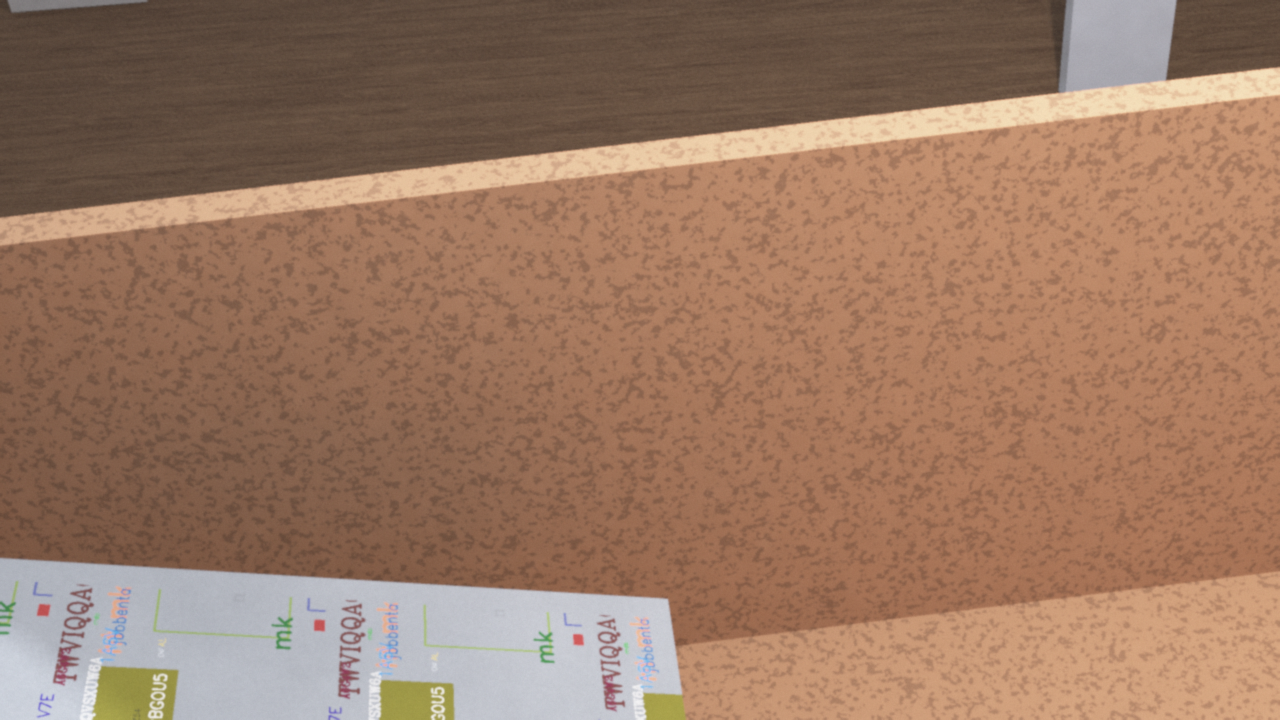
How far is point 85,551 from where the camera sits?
464 millimetres

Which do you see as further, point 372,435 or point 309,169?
point 309,169

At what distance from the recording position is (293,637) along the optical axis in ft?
1.21

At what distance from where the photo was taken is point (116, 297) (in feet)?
1.35

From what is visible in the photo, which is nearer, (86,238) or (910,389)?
(86,238)

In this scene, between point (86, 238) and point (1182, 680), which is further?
point (1182, 680)

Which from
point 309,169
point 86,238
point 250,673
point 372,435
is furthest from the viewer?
point 309,169

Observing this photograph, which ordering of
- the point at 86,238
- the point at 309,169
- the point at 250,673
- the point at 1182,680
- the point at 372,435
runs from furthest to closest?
the point at 309,169 > the point at 1182,680 > the point at 372,435 > the point at 86,238 > the point at 250,673

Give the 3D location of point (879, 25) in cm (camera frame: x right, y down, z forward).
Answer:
(35.9, -50.1, 260.1)

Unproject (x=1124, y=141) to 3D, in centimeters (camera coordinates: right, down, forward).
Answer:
(11.5, -5.2, 41.1)

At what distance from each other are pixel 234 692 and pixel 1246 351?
272 millimetres

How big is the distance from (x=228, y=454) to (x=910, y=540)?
18.9 cm

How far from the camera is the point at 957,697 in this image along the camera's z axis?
0.49 metres

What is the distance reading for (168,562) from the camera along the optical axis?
1.540ft

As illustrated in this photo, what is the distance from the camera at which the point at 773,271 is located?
426 mm

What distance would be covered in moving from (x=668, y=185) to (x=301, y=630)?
131 millimetres

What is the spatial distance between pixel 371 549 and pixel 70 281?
11.3cm

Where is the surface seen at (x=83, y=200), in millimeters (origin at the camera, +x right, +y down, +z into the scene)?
(-770, -221, 2404)

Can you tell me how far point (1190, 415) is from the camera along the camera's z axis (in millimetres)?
470

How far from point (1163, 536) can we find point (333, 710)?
0.844 ft

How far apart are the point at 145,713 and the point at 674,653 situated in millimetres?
114

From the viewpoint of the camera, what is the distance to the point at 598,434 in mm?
454

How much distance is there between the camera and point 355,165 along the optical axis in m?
2.42
